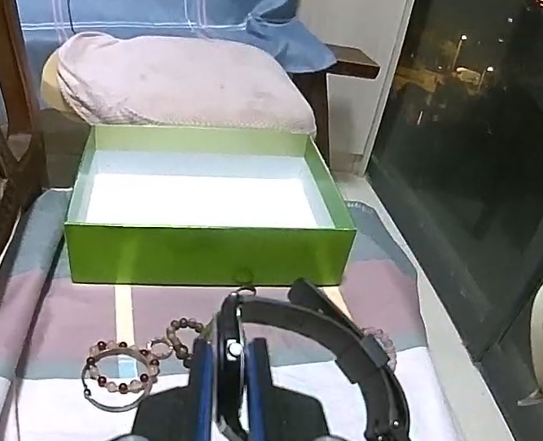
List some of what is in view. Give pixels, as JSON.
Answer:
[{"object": "black watch", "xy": [312, 352]}, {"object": "open green box", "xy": [206, 214]}]

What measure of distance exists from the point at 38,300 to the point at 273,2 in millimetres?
998

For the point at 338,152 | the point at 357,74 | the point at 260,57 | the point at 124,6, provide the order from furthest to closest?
the point at 338,152
the point at 357,74
the point at 124,6
the point at 260,57

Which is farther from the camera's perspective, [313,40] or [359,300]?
[313,40]

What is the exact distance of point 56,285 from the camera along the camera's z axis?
0.441 meters

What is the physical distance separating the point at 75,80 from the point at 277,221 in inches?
13.39

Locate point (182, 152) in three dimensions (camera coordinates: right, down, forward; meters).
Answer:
(-0.110, -0.085, 0.613)

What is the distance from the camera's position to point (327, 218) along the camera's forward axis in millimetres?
547

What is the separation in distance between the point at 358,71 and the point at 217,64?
48.8cm

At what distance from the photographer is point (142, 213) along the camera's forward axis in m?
0.552

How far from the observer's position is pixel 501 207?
3.407 ft

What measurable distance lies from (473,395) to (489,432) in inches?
3.75

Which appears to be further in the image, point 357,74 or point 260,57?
point 357,74

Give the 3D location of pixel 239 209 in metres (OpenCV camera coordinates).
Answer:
(-0.037, -0.013, 0.589)

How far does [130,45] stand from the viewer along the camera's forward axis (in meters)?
0.792

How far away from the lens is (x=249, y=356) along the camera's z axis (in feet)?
0.369

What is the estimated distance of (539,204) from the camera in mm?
920

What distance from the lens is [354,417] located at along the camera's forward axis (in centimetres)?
38.3
